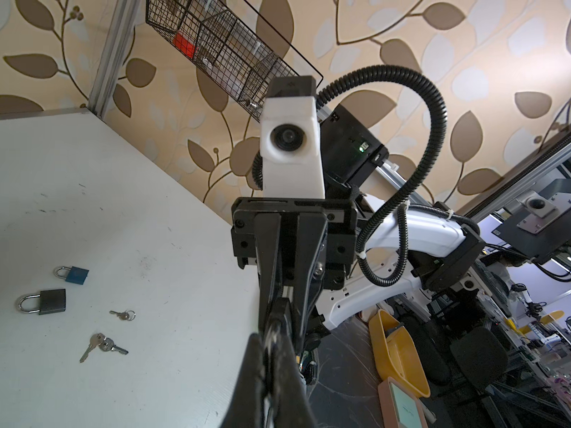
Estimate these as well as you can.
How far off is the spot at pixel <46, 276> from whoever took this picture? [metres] It's about 0.346 metres away.
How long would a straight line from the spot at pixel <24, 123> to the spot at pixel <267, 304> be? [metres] Just about 0.704 metres.
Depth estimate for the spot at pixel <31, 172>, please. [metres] Its depth is about 0.430 metres.
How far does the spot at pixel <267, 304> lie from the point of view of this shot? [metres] It's about 0.134 metres away.
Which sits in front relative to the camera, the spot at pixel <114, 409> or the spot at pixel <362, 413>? It looks like the spot at pixel <114, 409> is nearer.
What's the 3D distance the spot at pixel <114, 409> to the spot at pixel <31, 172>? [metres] Straight line: 0.432 metres.
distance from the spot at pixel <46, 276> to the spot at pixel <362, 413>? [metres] The distance is about 0.705 metres.
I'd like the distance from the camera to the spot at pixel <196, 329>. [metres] About 0.453 metres from the camera.
